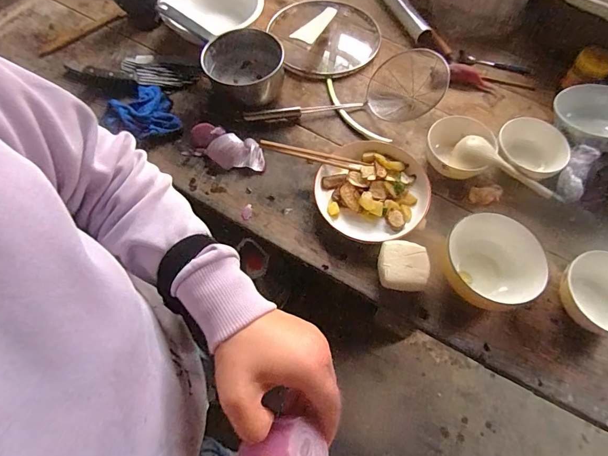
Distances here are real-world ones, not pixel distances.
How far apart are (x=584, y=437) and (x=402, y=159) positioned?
45.89 inches

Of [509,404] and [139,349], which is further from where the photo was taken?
[509,404]

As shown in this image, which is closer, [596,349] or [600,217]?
[596,349]

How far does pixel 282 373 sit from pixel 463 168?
21.36 inches

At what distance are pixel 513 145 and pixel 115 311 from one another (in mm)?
794

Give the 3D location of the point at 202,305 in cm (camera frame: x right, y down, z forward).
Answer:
(-8.2, 6.2, 32.9)

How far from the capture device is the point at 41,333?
21.3 centimetres

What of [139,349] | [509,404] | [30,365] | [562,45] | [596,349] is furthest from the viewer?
[509,404]

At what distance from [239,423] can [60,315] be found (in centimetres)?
15.2

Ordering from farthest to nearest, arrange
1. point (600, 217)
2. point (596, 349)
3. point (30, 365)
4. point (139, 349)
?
point (600, 217), point (596, 349), point (139, 349), point (30, 365)

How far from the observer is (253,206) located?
0.73 metres

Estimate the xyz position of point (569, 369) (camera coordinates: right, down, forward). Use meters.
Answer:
(0.416, 0.219, 0.587)

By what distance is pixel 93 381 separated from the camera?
9.21 inches

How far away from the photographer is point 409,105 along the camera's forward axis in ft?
2.75

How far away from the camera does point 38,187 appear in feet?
0.73

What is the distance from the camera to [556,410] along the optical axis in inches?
49.20

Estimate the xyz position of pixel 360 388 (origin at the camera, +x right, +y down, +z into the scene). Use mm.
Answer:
(195, 532, 1313)

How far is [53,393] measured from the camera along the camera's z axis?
215 mm

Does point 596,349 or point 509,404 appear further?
point 509,404

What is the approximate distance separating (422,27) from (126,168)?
2.814 feet

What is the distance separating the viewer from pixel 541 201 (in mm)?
738

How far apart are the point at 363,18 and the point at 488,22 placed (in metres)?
0.32

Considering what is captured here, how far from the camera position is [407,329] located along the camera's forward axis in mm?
1308
